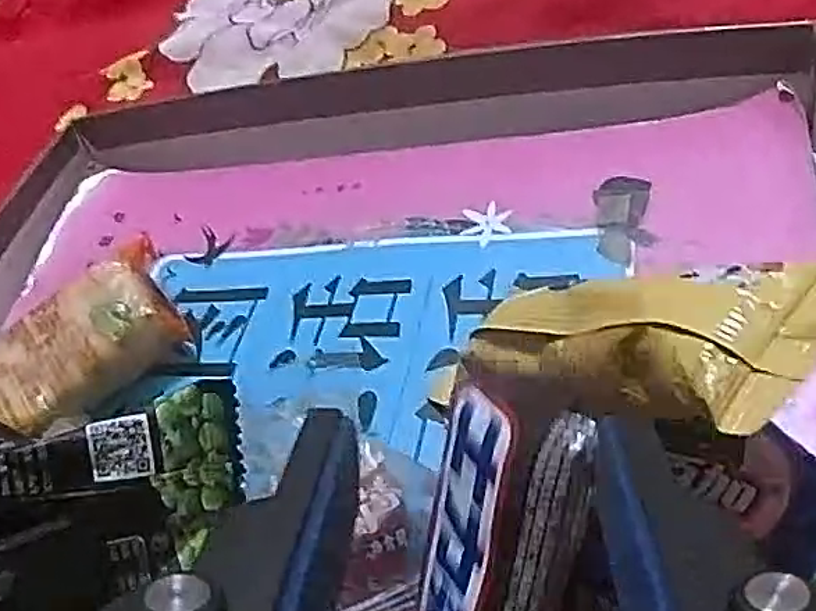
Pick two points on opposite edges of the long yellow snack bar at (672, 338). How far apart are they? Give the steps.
Physical size ≈ 2.7 cm
Edge pixels: (667, 276), (680, 423)
Apparent size = √((680 − 667)² + (423 − 276)²) = 148 px
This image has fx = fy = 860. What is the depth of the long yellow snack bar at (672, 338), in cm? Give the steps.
Depth = focal length × physical size ÷ apparent size = 860 × 2.7 ÷ 148 = 15.7 cm
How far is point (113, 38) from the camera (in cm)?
46.5
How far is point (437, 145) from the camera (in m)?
0.303
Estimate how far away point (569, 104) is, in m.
0.291
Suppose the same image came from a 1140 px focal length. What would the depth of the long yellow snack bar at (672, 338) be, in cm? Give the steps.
Depth = focal length × physical size ÷ apparent size = 1140 × 2.7 ÷ 148 = 20.8 cm
